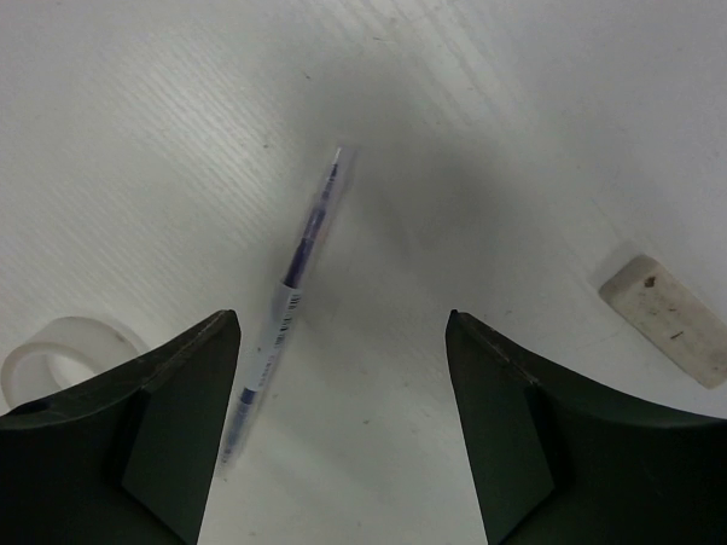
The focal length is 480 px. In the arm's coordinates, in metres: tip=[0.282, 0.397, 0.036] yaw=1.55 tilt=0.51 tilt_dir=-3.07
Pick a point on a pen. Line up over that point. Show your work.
Pen: at (298, 256)
Where the gripper would land: (345, 283)
Offset right in the image ≈ -0.016 m
Offset up in the image ≈ 0.010 m
Image right, in the arm's axes = (cos(yaw), sin(yaw)) = (cos(1.55), sin(1.55)) = (0.021, 1.000)
Image up, in the arm's axes = (-sin(yaw), cos(yaw)) = (-1.000, 0.021)
Move = offset right * image right + offset up * image up = -0.016 * (0.021, 1.000) + 0.010 * (-1.000, 0.021) = (-0.010, -0.016) m
New position = tip + move = (0.282, 0.397) + (-0.010, -0.016) = (0.272, 0.381) m
Length of the move = sqrt((-0.010)^2 + (-0.016)^2) = 0.019 m
Lined up to begin with (within 0.02 m)? 0.019 < 0.02, so yes
